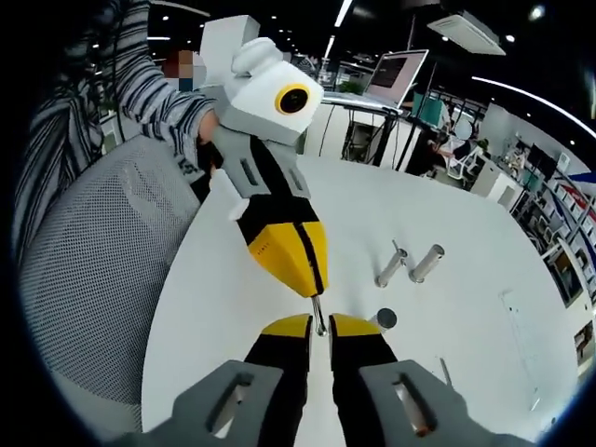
Operator: Distance of the spot at (x=291, y=146) from the lens?
Robot: 17.5 centimetres.
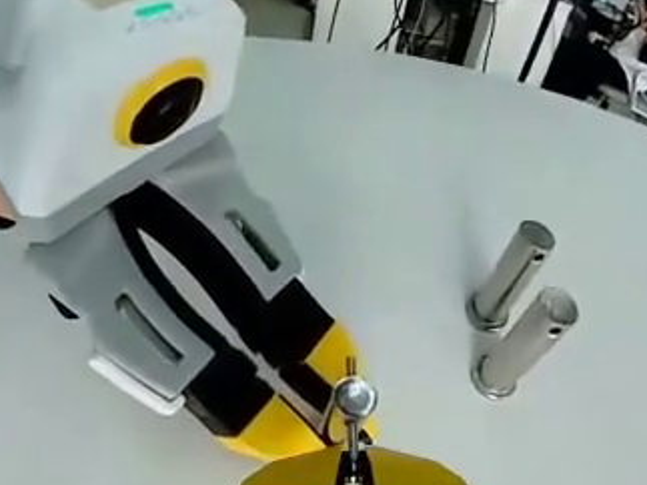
Operator: Distance of the spot at (x=191, y=335) from the lens?
Robot: 12.1 centimetres.
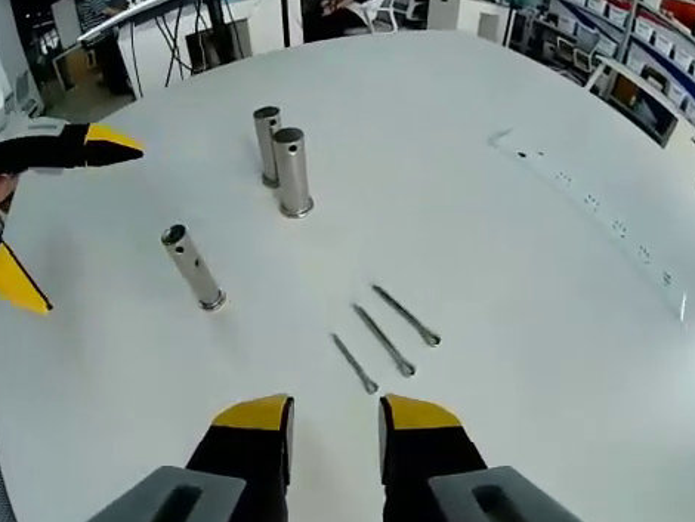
Operator: Distance of the spot at (x=130, y=348) from the lens?
Robot: 15.8 centimetres.
